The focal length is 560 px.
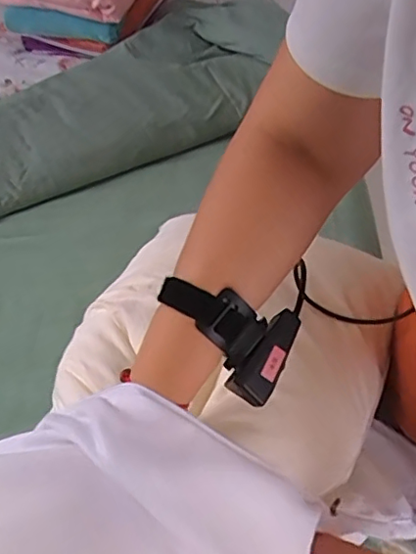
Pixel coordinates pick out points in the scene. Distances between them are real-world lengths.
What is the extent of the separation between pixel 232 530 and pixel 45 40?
990 millimetres

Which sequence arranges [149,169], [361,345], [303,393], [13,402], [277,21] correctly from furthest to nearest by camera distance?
[277,21]
[149,169]
[13,402]
[361,345]
[303,393]

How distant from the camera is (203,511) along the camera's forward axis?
0.38 m

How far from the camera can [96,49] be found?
1058 mm

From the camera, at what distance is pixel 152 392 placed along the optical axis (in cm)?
38.9

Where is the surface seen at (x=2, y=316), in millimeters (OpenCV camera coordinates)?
(-299, 57, 808)

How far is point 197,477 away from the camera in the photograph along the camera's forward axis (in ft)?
1.24

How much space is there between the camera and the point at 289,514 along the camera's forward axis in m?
0.42

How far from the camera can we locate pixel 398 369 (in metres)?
0.59

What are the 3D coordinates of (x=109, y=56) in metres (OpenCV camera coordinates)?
(-0.187, -0.417, 1.022)

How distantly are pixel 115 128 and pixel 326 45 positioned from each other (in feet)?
2.29

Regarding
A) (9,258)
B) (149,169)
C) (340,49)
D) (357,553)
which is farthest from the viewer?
(149,169)

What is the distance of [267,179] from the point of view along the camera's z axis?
381mm

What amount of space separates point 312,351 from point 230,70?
25.18 inches

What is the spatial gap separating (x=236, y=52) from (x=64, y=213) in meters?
0.46

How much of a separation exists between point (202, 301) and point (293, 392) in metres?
0.14

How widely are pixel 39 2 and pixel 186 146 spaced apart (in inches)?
15.72

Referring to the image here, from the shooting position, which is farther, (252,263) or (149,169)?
(149,169)

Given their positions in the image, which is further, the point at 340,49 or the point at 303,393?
the point at 303,393

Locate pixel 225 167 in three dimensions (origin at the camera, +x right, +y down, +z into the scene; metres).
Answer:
(0.013, -0.078, 0.396)

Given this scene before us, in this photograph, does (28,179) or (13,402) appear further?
(28,179)

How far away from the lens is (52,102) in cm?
96.4

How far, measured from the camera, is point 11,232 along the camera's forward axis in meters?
0.86
